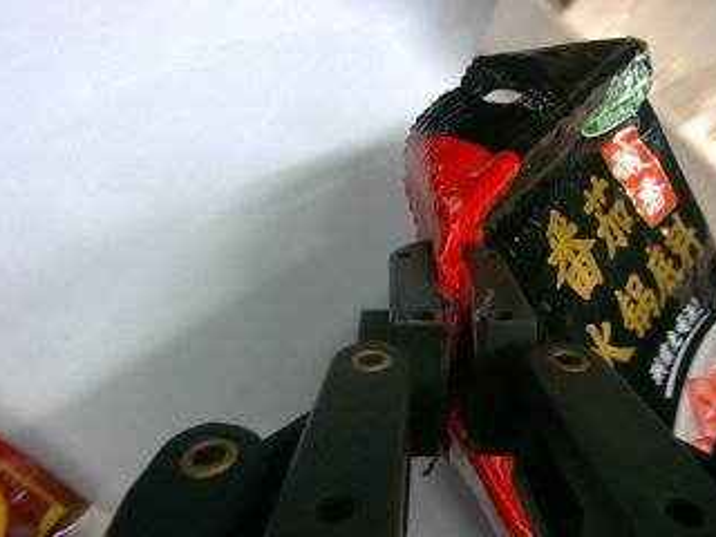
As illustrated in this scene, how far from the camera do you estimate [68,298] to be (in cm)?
14.4

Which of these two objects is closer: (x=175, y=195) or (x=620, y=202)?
(x=620, y=202)

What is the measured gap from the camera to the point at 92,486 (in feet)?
0.413

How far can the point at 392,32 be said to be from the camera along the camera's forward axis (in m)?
0.244

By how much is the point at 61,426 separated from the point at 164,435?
0.025 metres

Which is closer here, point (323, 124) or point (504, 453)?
point (504, 453)

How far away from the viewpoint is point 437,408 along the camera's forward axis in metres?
0.076

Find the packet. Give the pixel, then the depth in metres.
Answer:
(580, 236), 0.119 metres

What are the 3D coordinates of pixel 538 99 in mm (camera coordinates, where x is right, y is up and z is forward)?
(40, 38, 106)

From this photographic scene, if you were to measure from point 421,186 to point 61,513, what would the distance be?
0.112m

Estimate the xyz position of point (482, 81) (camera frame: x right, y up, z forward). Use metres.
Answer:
(0.030, 0.045, 0.115)

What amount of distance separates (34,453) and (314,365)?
7.5 cm

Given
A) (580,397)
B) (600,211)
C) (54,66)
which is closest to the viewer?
(580,397)

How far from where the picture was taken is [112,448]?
5.15 inches

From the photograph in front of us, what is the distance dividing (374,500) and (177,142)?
16.0 cm

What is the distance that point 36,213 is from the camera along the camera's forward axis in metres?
0.152

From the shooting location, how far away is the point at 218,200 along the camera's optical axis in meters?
0.172

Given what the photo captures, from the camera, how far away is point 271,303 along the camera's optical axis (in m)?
0.162
